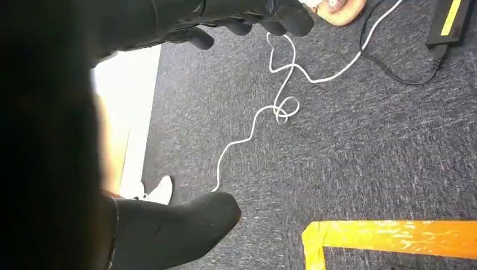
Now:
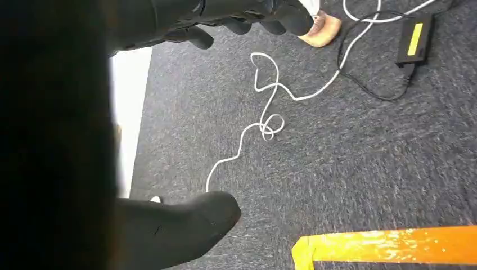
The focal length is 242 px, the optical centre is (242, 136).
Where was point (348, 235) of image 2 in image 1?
[361, 223]
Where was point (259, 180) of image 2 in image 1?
[270, 163]
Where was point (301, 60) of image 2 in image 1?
[320, 40]
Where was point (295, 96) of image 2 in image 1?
[312, 78]
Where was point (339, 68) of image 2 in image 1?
[361, 49]
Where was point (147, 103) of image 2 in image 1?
[159, 82]
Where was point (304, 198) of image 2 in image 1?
[317, 184]
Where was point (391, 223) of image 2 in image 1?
[407, 213]
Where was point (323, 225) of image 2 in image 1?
[335, 212]
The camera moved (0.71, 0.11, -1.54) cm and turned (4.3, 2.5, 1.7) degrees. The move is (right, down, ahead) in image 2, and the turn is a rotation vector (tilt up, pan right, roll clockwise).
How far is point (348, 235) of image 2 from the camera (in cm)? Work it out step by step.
In image 1: (361, 223)
Lens distortion: small
Without the rotation = (361, 223) rotated by (-4.3, -2.5, -1.7) degrees = (354, 239)
Disparity in x = 354 - 348 = 6 px, too small to triangulate
Depth ≈ 53.5 cm
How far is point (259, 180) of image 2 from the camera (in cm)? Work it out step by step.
In image 1: (270, 163)
Lens distortion: small
Without the rotation = (270, 163) rotated by (-4.3, -2.5, -1.7) degrees = (261, 181)
Disparity in x = 261 - 259 = 2 px, too small to triangulate
Depth ≈ 75.0 cm
